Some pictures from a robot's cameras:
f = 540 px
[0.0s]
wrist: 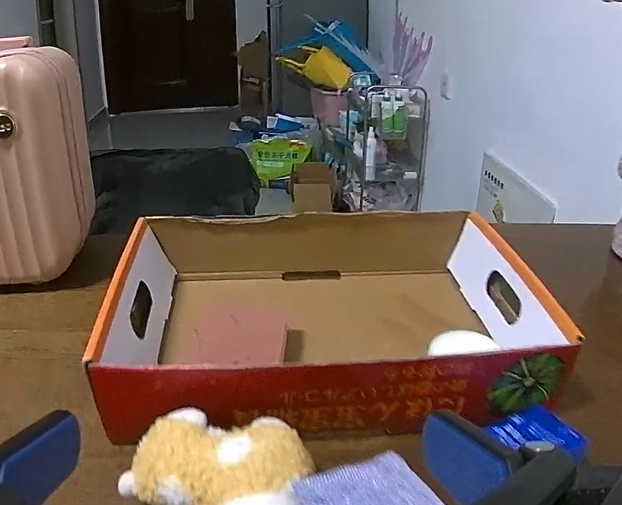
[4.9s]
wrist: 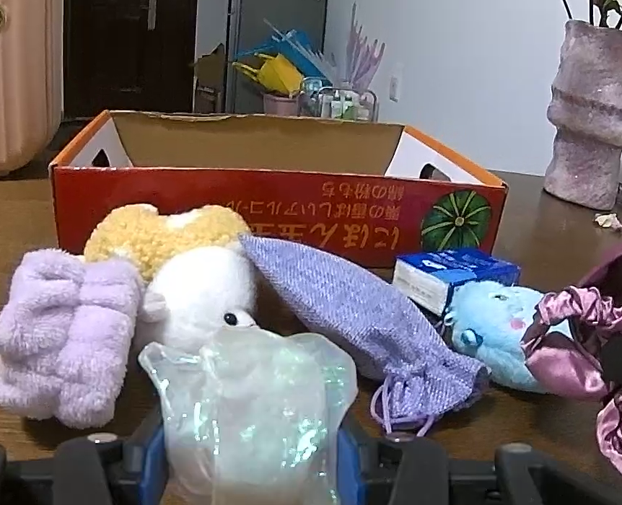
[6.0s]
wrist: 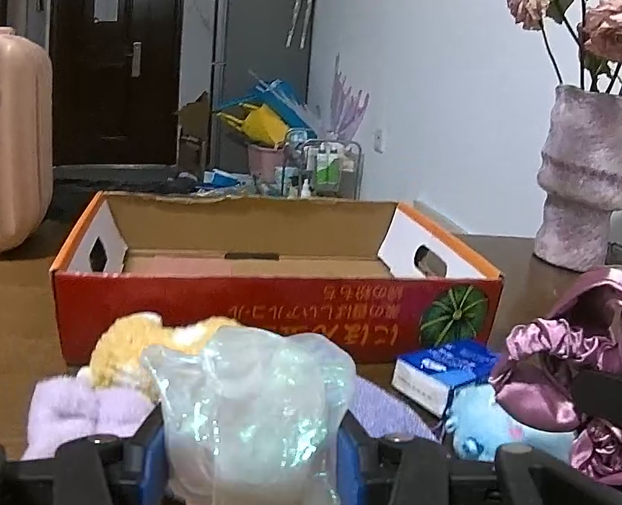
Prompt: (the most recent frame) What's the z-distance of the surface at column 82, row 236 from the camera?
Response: The camera is separated from the surface at column 82, row 236 by 40.9 centimetres.

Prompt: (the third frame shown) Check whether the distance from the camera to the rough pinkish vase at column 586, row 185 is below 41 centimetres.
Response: No.

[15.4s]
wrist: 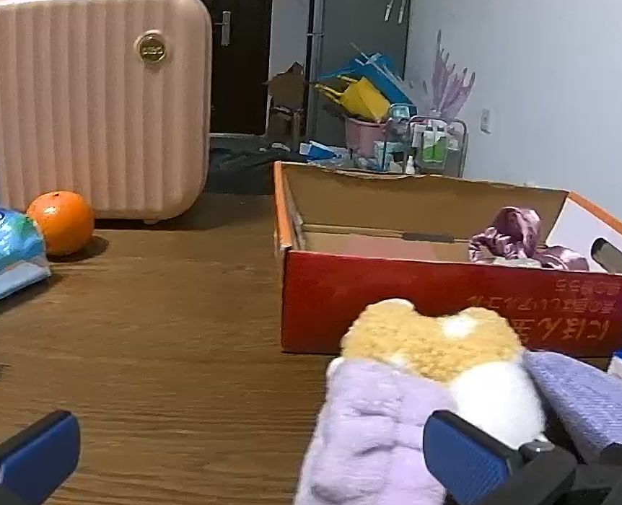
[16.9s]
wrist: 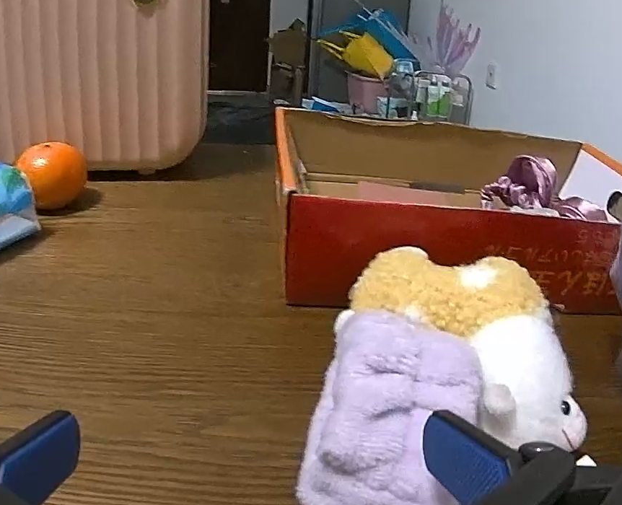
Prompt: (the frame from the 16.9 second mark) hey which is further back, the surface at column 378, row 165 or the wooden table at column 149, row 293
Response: Between the surface at column 378, row 165 and the wooden table at column 149, row 293, the more distant from the lens is the surface at column 378, row 165.

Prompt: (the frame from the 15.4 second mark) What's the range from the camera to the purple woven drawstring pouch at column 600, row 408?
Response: From where the picture was taken, the purple woven drawstring pouch at column 600, row 408 is about 23.4 centimetres away.

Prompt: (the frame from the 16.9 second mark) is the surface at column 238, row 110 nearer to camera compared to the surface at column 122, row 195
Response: No.

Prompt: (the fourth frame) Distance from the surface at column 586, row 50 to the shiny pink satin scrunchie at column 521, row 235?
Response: The segment joining the shiny pink satin scrunchie at column 521, row 235 and the surface at column 586, row 50 has a length of 111.3 centimetres.

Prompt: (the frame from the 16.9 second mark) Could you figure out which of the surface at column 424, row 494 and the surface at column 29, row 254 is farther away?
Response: Ranking the surface at column 424, row 494 and the surface at column 29, row 254 by depth, the farther comes out as the surface at column 29, row 254.

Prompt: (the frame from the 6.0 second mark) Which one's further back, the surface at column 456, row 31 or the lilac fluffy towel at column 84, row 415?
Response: Of the pair the surface at column 456, row 31 and the lilac fluffy towel at column 84, row 415, the one farther out is the surface at column 456, row 31.

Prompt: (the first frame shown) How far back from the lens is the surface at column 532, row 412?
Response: The estimated depth of the surface at column 532, row 412 from the camera is 33.7 centimetres.

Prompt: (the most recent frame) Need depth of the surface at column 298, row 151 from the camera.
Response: From the lens, the surface at column 298, row 151 is about 50.5 centimetres away.

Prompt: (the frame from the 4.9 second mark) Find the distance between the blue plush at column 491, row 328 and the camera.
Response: The camera sees the blue plush at column 491, row 328 at a depth of 26.8 centimetres.

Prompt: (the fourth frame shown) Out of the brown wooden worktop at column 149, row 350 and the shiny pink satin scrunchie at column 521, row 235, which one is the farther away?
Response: Depth comparison of the brown wooden worktop at column 149, row 350 and the shiny pink satin scrunchie at column 521, row 235: the farther is the shiny pink satin scrunchie.

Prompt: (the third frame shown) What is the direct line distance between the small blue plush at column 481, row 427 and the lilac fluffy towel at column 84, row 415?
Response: From the small blue plush at column 481, row 427 to the lilac fluffy towel at column 84, row 415 it is 20.5 centimetres.

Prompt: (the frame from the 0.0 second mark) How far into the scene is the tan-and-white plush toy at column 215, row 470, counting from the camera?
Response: The tan-and-white plush toy at column 215, row 470 is at a depth of 25.9 centimetres.

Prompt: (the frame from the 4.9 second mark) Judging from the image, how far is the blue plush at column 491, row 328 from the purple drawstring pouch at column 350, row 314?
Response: The distance separating the blue plush at column 491, row 328 and the purple drawstring pouch at column 350, row 314 is roughly 7.9 centimetres.

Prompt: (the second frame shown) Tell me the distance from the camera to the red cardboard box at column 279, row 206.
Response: The camera is separated from the red cardboard box at column 279, row 206 by 36.0 centimetres.

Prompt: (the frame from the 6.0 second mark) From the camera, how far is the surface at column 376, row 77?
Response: The estimated depth of the surface at column 376, row 77 from the camera is 204.2 centimetres.

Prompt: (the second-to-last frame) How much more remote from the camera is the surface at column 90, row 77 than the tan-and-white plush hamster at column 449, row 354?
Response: Relative to the tan-and-white plush hamster at column 449, row 354, the surface at column 90, row 77 is further back by 18.1 centimetres.

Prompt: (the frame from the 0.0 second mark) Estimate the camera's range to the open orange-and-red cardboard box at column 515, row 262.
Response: The camera depth at the open orange-and-red cardboard box at column 515, row 262 is 43.8 centimetres.

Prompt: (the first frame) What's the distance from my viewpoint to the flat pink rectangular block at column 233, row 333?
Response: From where the picture was taken, the flat pink rectangular block at column 233, row 333 is about 39.8 centimetres away.

